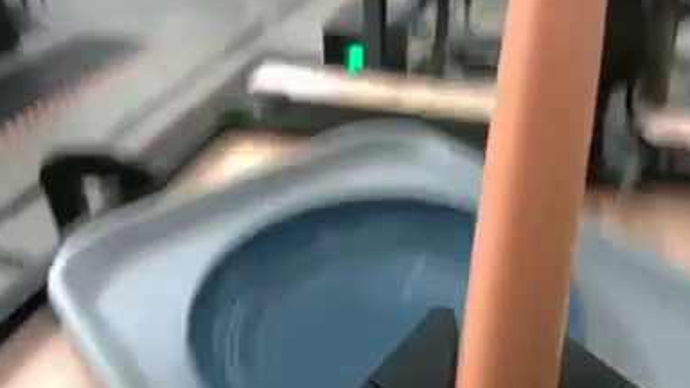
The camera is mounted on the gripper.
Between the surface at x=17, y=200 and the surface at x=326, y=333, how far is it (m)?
~2.104 m

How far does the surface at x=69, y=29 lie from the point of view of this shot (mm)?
It's about 3703 mm away.

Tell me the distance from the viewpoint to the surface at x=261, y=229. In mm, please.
Roughly 446 mm.

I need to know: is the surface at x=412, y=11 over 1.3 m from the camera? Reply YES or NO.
YES.

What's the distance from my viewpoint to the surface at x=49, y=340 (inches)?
The surface at x=49, y=340 sits about 15.9 in away.

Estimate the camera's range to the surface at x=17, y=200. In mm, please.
The surface at x=17, y=200 sits about 2180 mm away.

